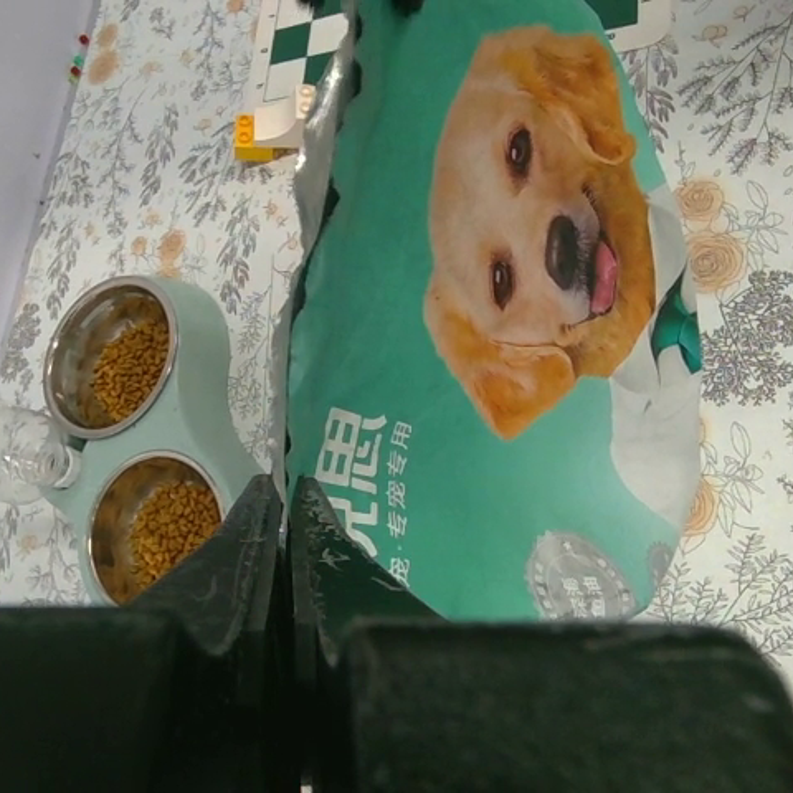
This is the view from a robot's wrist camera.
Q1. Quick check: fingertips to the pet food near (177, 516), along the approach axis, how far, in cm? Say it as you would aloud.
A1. nineteen centimetres

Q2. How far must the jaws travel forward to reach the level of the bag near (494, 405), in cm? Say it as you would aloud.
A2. four centimetres

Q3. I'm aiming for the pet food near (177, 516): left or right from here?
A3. left

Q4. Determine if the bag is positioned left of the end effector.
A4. nope

